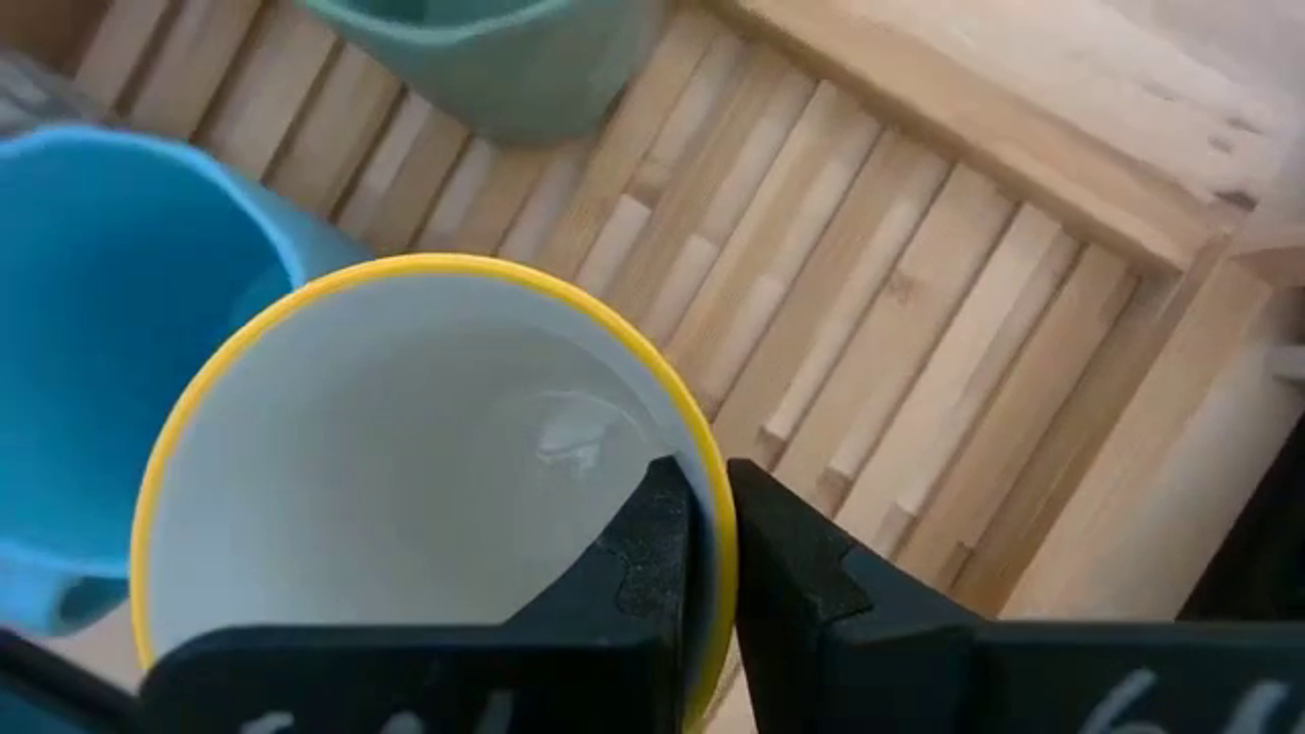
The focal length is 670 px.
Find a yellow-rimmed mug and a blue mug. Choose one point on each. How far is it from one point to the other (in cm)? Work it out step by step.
Yellow-rimmed mug: pixel (414, 435), depth ≈ 13.0 cm
Blue mug: pixel (151, 245), depth ≈ 17.2 cm
Difference across the image ≈ 9.5 cm
Depth difference = 17.2 − 13.0 = 4.2 cm
Distance = √(difference across the image² + depth difference²) = √(9.5² + 4.2²) = 10.4 cm
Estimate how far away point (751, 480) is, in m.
0.097
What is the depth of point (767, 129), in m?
0.224
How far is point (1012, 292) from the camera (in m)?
0.228
